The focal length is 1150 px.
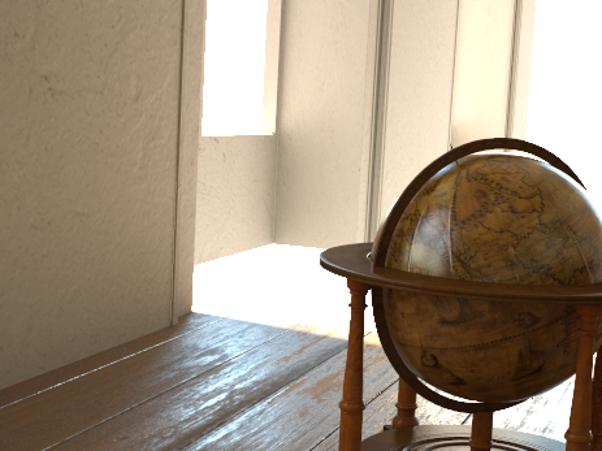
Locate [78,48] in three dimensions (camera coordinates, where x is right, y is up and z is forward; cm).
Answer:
(-118, 94, 629)

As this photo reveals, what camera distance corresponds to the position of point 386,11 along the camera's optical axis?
11813 mm

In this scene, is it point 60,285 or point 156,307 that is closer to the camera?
point 60,285

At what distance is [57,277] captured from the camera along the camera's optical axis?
20.6 feet

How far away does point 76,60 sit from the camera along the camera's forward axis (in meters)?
6.27

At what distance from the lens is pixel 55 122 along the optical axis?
20.1 ft

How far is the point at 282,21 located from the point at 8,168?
20.9ft

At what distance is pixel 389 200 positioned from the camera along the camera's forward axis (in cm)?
1242

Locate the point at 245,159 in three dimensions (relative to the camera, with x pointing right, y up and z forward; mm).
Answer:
(-531, 635, 11149)

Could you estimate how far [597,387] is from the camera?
174 inches

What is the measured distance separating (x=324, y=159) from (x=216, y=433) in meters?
6.72

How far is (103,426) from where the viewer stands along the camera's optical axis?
5.30m

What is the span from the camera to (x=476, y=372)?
152 inches

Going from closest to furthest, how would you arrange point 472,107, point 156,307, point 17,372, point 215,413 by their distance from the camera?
point 215,413
point 17,372
point 156,307
point 472,107

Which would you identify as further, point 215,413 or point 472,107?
point 472,107

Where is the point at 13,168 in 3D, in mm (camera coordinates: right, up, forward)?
(-1414, 281, 5812)

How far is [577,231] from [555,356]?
1.40 feet

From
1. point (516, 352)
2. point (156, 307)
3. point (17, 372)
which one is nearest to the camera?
point (516, 352)

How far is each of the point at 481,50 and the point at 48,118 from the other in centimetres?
1378

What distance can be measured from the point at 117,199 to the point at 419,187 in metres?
3.20

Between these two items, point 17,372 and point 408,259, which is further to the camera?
point 17,372

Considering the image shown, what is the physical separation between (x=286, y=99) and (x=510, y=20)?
807cm

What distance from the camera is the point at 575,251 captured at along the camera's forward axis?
378 cm
